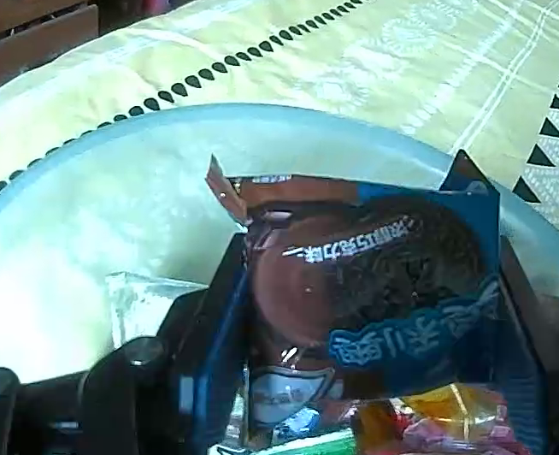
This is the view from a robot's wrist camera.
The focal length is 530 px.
If you measured straight from the blue-and-brown cookie pack at (380, 272) to the bed at (455, 42) with a ruler, what would you get? 649 mm
If you measured straight from point (75, 390) to point (558, 414) with a ruler, what would you get? 74 mm
If you measured straight from point (489, 221) to point (467, 84) with a ruler, what would you get? 548 mm
If you measured straight from point (285, 442) to point (148, 222) with a ruler, what would you get? 195 mm
Please tell me the depth of the bed at (455, 42) as seen from the camera. Roughly 651 mm.
Identify whichever of point (148, 222) and the blue-and-brown cookie pack at (380, 272) lies farther from the camera. Point (148, 222) is deeper.
camera distance: point (8, 245) less than point (489, 221)? Write 1 for yes and 0 for no. 0
Which of point (285, 442) and point (558, 414) is the camera farther from? Point (285, 442), it's more distant.
